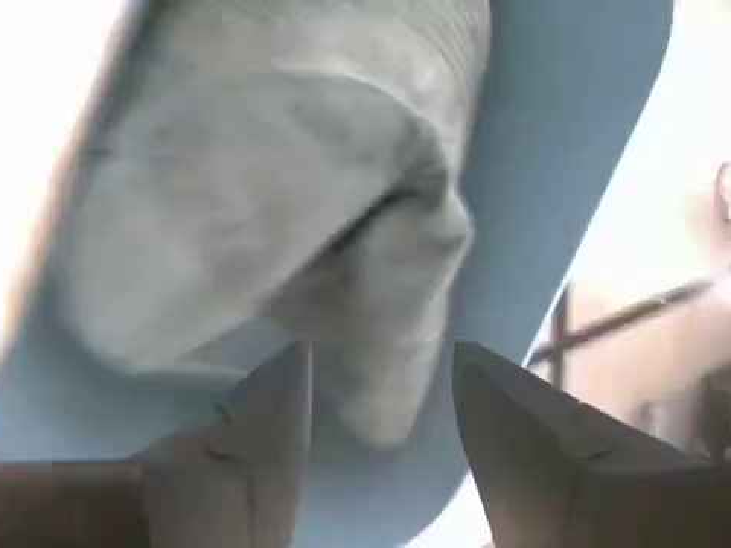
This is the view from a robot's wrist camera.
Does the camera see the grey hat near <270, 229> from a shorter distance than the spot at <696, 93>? Yes
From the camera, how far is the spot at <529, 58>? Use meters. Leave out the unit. 0.230
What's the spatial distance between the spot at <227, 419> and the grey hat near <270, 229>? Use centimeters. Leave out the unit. 10.4
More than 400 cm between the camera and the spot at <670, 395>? No
